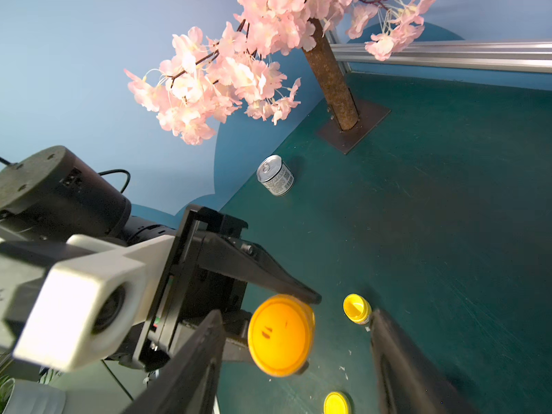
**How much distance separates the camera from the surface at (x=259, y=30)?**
Estimated at 34 centimeters.

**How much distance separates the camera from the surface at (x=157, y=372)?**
Estimated at 47 centimeters.

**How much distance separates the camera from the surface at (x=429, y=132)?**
Estimated at 43 centimeters.

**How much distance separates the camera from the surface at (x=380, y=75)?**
Estimated at 60 centimeters.

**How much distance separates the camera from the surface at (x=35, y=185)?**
Estimated at 16 centimeters.

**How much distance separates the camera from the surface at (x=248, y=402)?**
Estimated at 38 centimeters.

